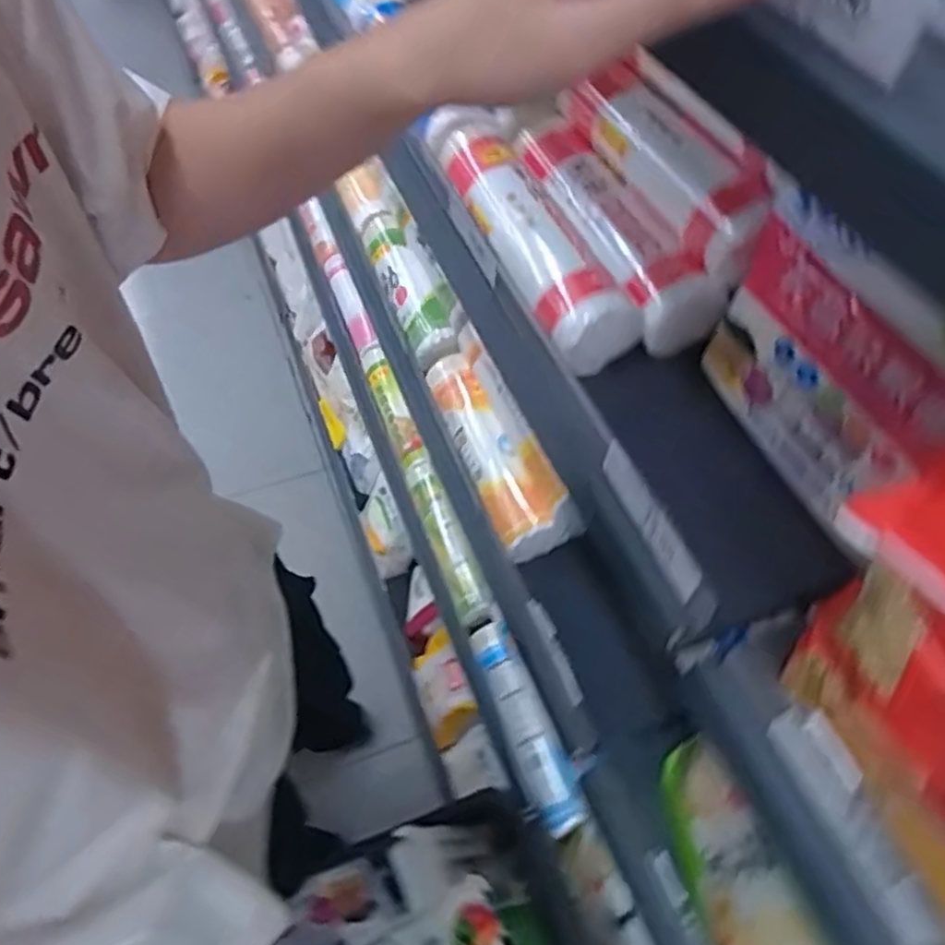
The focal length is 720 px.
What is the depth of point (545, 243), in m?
0.557
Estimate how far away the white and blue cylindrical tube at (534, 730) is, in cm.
89.3
